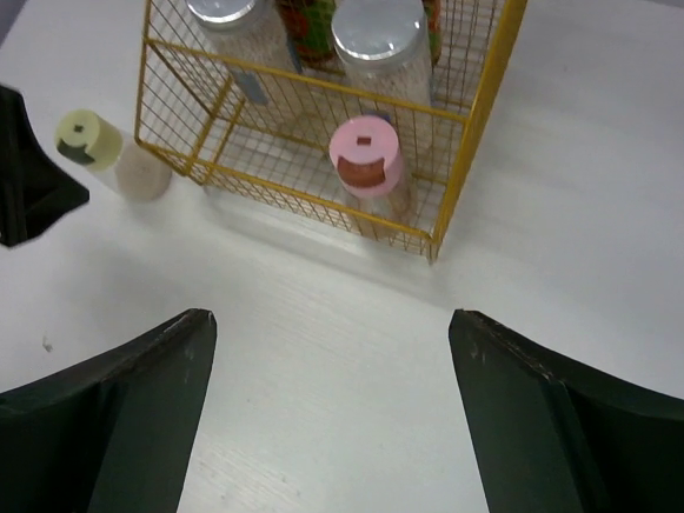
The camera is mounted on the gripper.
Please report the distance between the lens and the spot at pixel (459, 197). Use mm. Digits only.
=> 436
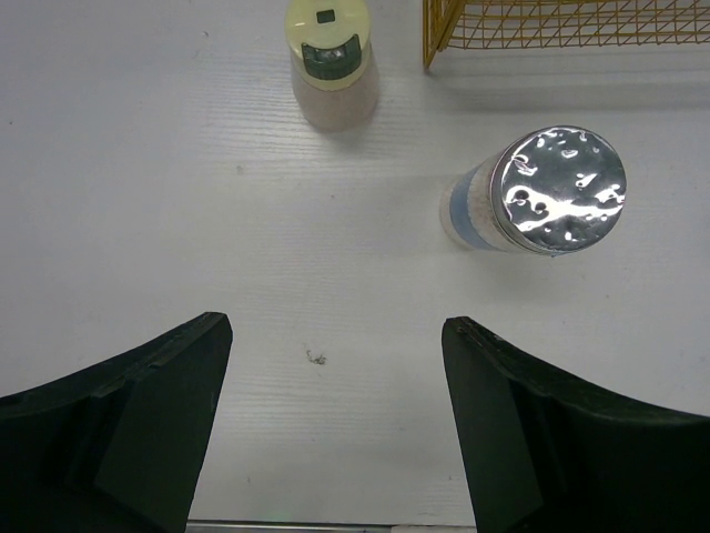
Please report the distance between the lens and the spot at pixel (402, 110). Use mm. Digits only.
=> 334
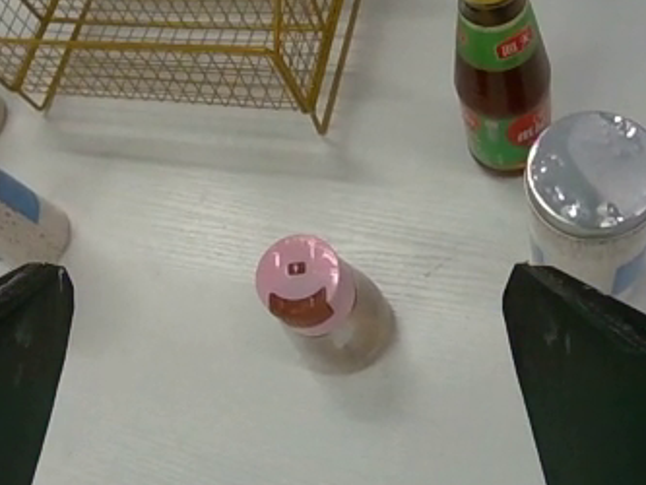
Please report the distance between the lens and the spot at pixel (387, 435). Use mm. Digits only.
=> 466
